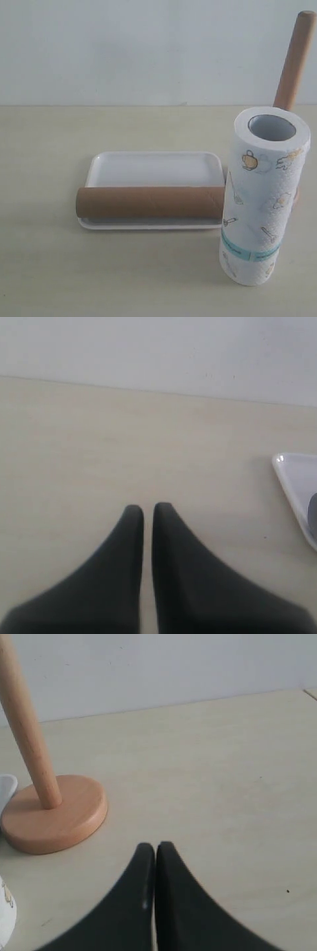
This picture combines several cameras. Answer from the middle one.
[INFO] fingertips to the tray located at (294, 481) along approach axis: 313 mm
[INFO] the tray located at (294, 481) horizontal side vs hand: Right
